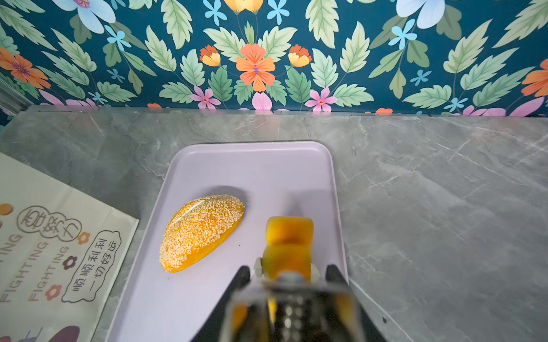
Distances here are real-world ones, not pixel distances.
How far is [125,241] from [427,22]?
0.509 meters

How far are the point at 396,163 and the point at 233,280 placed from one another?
0.310m

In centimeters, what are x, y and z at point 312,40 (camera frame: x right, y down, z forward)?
(3.9, -18.4, 30.1)

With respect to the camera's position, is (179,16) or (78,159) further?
(78,159)

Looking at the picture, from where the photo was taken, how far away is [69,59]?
366 mm

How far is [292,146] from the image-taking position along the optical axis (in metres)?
0.331

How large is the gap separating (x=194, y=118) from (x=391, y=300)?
427mm

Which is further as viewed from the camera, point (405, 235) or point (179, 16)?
point (179, 16)

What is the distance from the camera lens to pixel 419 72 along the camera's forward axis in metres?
0.324

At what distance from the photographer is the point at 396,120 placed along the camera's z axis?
0.360 m

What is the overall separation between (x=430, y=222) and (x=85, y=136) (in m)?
0.623

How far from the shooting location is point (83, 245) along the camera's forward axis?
0.691ft

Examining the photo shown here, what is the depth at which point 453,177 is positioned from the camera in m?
0.296

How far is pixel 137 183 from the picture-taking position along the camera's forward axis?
320 mm

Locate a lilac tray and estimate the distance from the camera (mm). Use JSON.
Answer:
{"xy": [252, 166], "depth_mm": 321}

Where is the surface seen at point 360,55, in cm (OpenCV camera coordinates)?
(12.0, -16.7, 31.2)

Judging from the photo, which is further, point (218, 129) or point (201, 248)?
point (218, 129)

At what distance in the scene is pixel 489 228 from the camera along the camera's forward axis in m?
0.256
